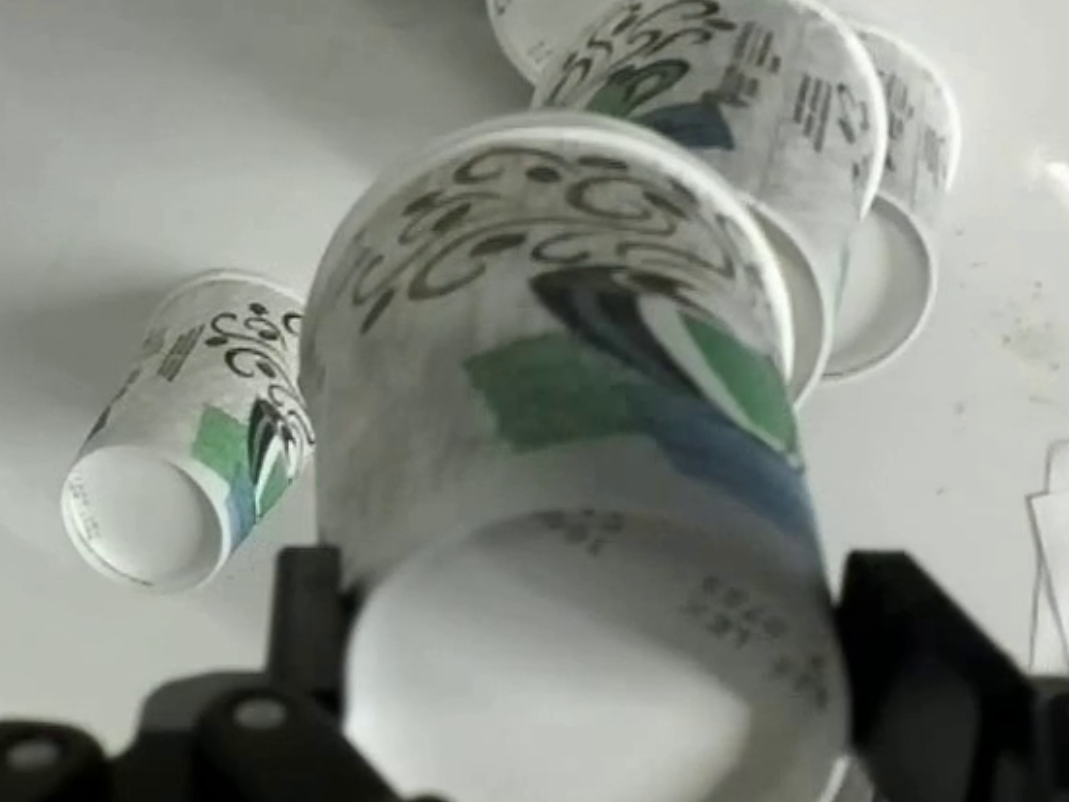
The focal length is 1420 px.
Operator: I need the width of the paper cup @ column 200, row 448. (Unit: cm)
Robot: Around 6.7 cm.
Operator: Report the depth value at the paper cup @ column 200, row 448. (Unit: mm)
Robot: Around 466 mm.
